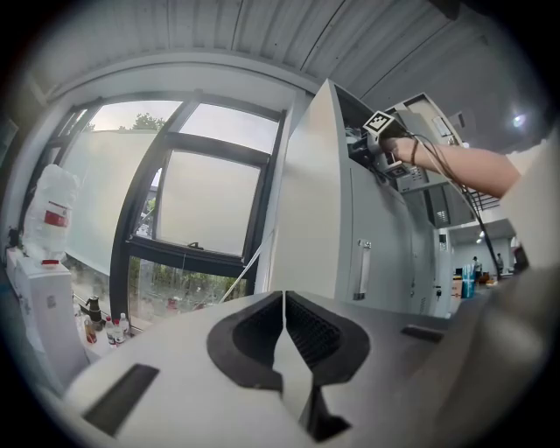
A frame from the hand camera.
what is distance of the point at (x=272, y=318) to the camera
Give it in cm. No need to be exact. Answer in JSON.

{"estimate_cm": 9}

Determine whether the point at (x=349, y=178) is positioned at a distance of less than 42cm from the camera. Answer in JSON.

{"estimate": true}

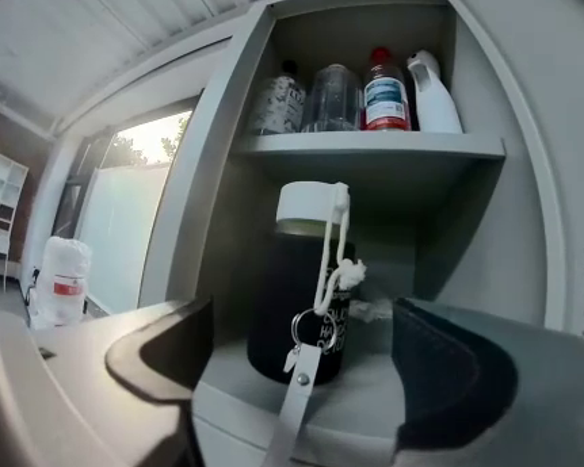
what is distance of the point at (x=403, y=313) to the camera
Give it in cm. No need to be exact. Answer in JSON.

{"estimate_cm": 8}

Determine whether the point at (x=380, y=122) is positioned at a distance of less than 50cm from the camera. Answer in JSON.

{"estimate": true}

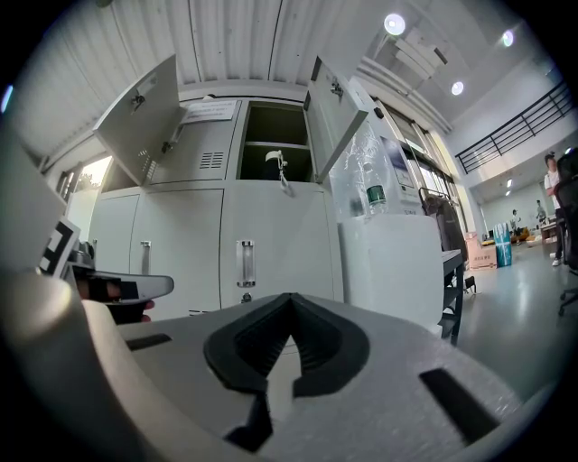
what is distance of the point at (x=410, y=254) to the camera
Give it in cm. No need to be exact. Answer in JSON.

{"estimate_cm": 36}

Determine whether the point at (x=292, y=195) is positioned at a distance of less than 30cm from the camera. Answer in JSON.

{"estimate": false}

